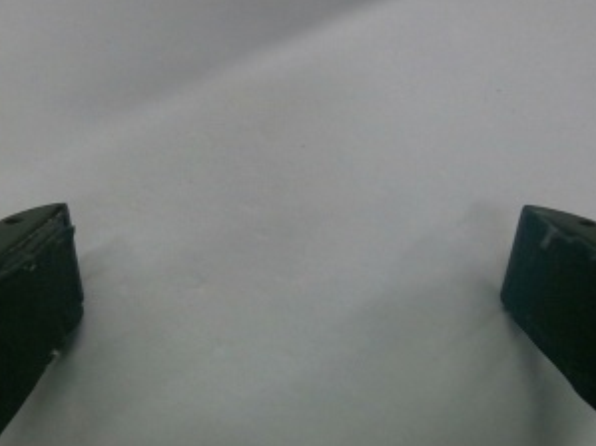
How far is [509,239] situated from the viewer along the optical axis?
0.344 feet

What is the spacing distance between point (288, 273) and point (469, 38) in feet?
0.30

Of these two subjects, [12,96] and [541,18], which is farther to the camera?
[541,18]

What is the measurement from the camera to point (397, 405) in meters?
0.09

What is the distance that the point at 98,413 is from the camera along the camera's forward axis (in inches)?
3.21

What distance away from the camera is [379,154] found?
0.11m

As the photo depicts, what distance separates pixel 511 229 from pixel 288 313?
0.187 ft

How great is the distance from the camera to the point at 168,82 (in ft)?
0.38

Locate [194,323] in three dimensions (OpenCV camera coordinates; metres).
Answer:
(-0.022, 0.021, 0.090)

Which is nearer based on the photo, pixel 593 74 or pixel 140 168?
pixel 140 168

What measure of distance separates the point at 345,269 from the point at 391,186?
0.99 inches

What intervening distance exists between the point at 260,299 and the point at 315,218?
24 millimetres

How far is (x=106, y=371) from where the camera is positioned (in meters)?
0.09

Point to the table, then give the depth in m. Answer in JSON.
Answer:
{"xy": [292, 138], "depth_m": 0.111}

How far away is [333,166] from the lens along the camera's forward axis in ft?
0.36

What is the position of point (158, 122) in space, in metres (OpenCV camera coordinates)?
(-0.037, -0.026, 0.110)

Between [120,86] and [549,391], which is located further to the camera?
[120,86]

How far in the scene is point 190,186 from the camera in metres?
0.10
